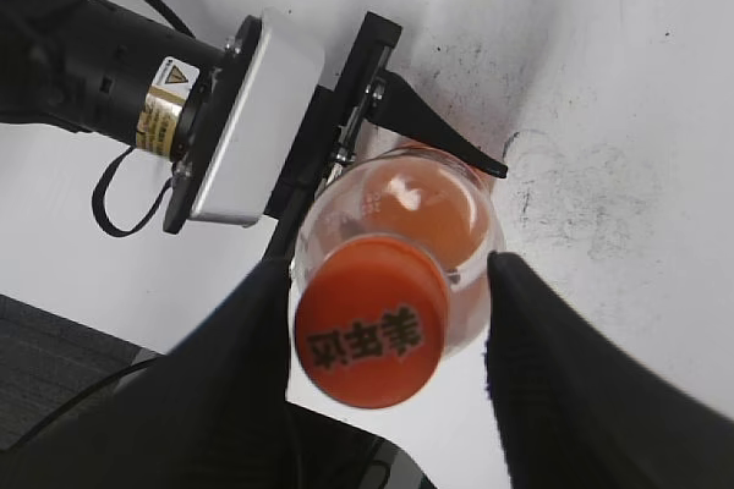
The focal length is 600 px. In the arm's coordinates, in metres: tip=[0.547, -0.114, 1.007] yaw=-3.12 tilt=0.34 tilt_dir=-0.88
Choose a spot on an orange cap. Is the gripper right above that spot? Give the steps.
Orange cap: at (370, 322)
Going straight down, the gripper lands at: (388, 303)
Error right in the picture ~ -0.002 m
Error up in the picture ~ 0.001 m
Picture right, in the arm's axes = (cos(yaw), sin(yaw)) = (cos(-3.12), sin(-3.12)) = (-1.000, -0.022)
Picture up, in the arm's axes = (-sin(yaw), cos(yaw)) = (0.022, -1.000)
Move = error right * picture right + error up * picture up = -0.002 * (-1.000, -0.022) + 0.001 * (0.022, -1.000) = (0.002, -0.001) m
New position = tip + move = (0.547, -0.114) + (0.002, -0.001) = (0.549, -0.115) m
Distance to move = sqrt(0.002**2 + (-0.001)**2) = 0.002 m
Lined up (within 0.02 m)? 0.002 < 0.02, so yes
